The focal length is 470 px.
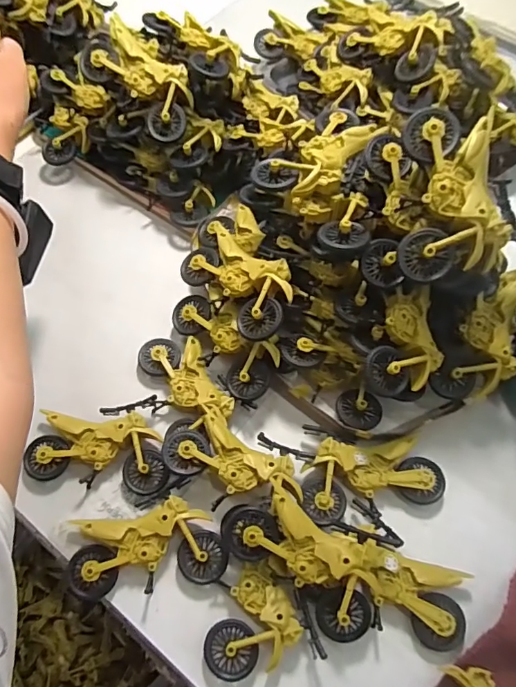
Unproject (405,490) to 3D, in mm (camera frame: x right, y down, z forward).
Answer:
(119, 122, 382)

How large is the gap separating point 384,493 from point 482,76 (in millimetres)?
415

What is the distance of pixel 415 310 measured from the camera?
15.13 inches

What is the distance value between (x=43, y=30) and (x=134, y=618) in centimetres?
61.7

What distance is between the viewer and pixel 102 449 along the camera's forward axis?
0.37 m

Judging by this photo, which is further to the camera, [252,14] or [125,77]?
[252,14]

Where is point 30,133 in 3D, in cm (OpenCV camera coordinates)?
(-26.6, -24.0, 56.0)

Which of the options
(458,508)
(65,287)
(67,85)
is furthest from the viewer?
(67,85)

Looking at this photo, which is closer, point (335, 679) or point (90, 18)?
point (335, 679)

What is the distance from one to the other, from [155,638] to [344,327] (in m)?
0.28

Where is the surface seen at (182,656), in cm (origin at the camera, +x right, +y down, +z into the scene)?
(-5.5, 23.1, 31.6)

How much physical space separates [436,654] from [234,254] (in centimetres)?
34.6

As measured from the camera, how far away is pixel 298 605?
1.065 ft

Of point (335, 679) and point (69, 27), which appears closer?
point (335, 679)

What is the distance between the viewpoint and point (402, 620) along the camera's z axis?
339 millimetres

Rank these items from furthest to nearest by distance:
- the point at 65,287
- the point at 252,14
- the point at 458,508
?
1. the point at 252,14
2. the point at 65,287
3. the point at 458,508

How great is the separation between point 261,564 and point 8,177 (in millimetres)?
326

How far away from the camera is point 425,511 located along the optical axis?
1.250ft

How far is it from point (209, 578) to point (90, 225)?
0.36 m

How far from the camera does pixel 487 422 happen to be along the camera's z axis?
0.42 metres

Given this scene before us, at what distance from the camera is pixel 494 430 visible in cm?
42.3

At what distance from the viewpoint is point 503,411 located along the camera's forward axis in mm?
433

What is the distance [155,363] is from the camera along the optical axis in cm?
42.1
